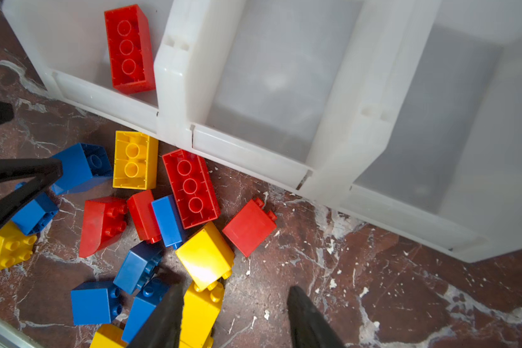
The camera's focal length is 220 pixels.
axial distance tip to the yellow brick at (135,163) ... 11.4 centimetres
axial distance tip to the blue lego at (95,301) ... 7.1 centimetres
axial distance tip to the red lego at (127,25) ... 16.5 centimetres
